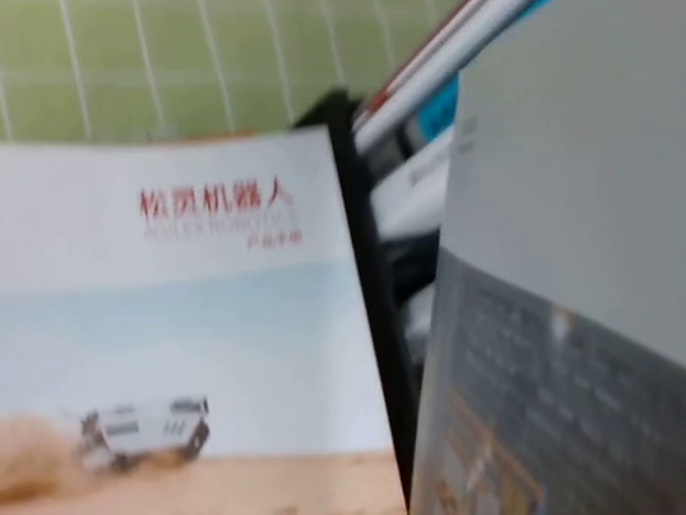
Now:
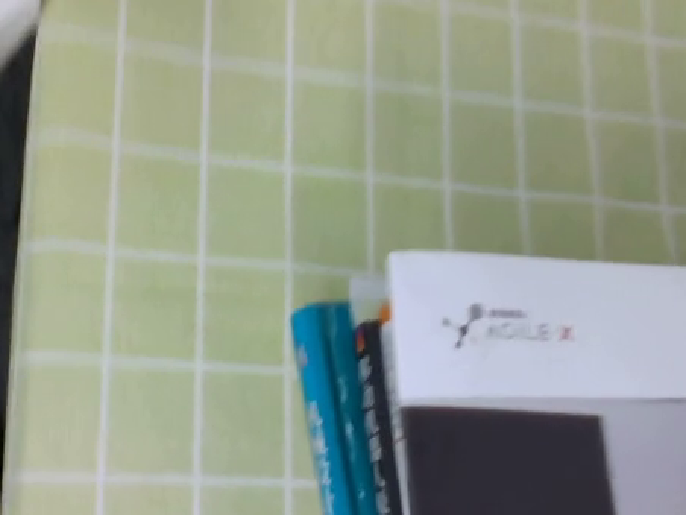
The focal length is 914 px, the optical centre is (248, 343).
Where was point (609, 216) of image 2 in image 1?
[94, 91]
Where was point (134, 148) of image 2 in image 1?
out of view
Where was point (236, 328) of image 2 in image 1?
out of view
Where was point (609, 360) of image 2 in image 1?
[38, 235]
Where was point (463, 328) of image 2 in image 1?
out of view
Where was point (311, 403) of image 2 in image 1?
out of view
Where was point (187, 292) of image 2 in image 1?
out of view
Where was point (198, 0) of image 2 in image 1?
out of view
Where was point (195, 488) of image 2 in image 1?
out of view
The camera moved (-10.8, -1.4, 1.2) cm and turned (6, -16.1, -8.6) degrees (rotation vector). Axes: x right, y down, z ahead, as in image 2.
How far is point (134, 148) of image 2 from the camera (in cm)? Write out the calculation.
In image 1: out of view, so can't triangulate
Depth by eye ≈ 41.5 cm
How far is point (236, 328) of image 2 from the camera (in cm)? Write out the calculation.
In image 1: out of view, so can't triangulate
Depth by eye ≈ 40.5 cm
